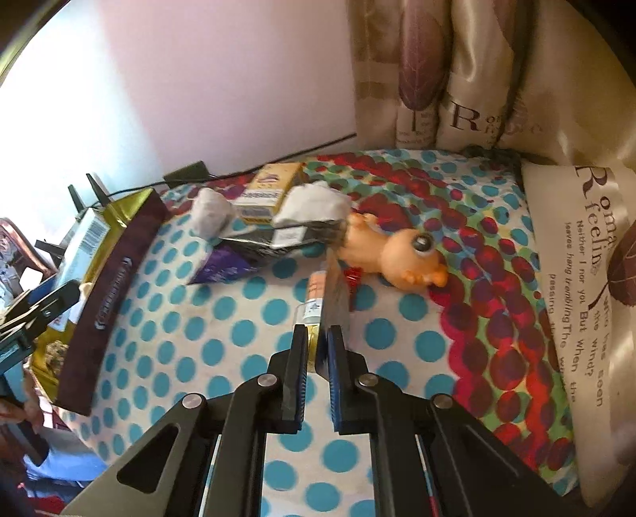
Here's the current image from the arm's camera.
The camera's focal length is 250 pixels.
I want to know how far the point at x=371, y=113 is from the camera.
(A) 10.7 in (B) 5.6 in
A
I want to know how far the point at x=180, y=290 is from the camera.
(A) 9.1 in (B) 17.6 in (C) 4.7 in
A
I want to know how far the point at x=250, y=404 is from the camera.
(A) 10.2 in (B) 4.1 in (C) 6.5 in (D) 2.6 in
D
I want to know how far the point at x=151, y=315 is from the camera.
(A) 5.2 in (B) 8.6 in
B
